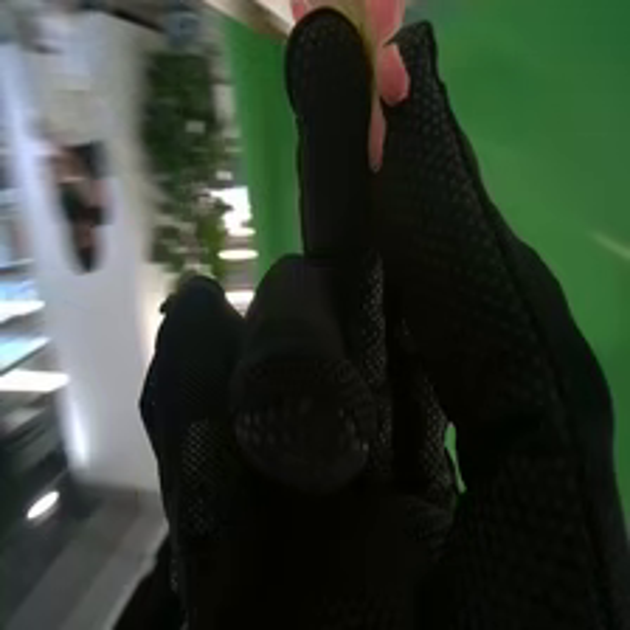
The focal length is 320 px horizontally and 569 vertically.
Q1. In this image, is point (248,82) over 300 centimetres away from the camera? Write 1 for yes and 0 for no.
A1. 0

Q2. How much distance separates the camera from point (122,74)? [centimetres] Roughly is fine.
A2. Approximately 263 centimetres.

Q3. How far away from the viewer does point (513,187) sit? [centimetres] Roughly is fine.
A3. Approximately 110 centimetres.

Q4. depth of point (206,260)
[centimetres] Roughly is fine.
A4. Approximately 312 centimetres.

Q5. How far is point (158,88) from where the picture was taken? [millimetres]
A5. Approximately 2794 millimetres.

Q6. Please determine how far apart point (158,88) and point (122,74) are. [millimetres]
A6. Approximately 279 millimetres.

